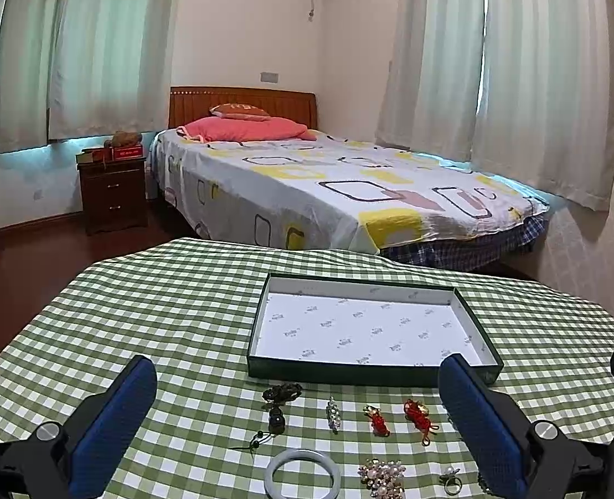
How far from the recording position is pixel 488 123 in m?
1.70

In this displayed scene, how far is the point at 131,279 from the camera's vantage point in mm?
561

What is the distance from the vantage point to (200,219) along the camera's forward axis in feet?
5.17

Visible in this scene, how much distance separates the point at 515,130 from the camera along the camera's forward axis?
5.089 ft

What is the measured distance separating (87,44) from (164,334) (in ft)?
7.62

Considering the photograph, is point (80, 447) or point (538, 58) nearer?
point (80, 447)

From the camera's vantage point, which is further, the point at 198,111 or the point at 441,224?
the point at 198,111

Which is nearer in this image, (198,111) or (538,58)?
(538,58)

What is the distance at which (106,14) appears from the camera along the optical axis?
1630mm

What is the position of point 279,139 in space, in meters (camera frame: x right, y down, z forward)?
(-0.191, -0.771, 2.311)

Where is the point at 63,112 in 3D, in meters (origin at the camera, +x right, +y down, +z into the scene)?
(-1.605, -0.932, 1.709)

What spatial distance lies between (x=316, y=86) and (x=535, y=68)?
6.697 feet

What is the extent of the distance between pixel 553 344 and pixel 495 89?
1.70 meters

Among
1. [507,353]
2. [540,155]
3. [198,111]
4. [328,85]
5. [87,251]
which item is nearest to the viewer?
[507,353]

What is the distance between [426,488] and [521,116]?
1.90 m

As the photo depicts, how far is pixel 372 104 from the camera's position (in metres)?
2.49

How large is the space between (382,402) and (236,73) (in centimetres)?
278.8

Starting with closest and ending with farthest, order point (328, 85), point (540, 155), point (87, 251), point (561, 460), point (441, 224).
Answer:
point (561, 460) → point (441, 224) → point (540, 155) → point (87, 251) → point (328, 85)

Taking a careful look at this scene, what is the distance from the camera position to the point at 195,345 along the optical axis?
42.5cm

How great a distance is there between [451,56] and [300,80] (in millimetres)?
1512

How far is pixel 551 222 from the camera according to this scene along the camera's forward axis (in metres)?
1.54

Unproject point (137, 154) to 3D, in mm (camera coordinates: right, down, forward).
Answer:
(-1101, -628, 1972)

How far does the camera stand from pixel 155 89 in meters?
2.07
